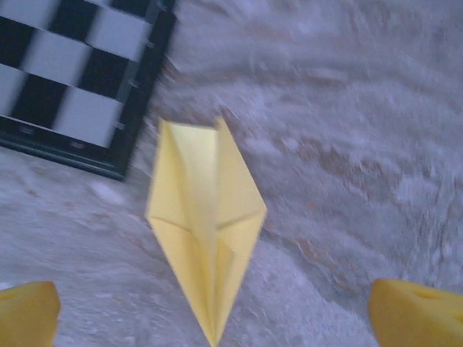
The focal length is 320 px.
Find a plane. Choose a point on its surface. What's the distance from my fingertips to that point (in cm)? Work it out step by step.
Where the fingertips would meet: at (211, 298), depth ≈ 9.3 cm
Plane: at (206, 219), depth ≈ 27.5 cm
Forward = object depth − fingertip depth = 27.5 − 9.3 = 18.2 cm
Right of the fingertips ≈ -0.2 cm
Down from the fingertips ≈ 0.0 cm
Straight-line distance = √(forward² + right² + down²) = √(18.2² + (-0.2)² + 0.0²) = 18.2 cm
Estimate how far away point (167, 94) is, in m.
0.314
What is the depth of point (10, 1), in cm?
26.2
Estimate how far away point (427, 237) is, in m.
0.334
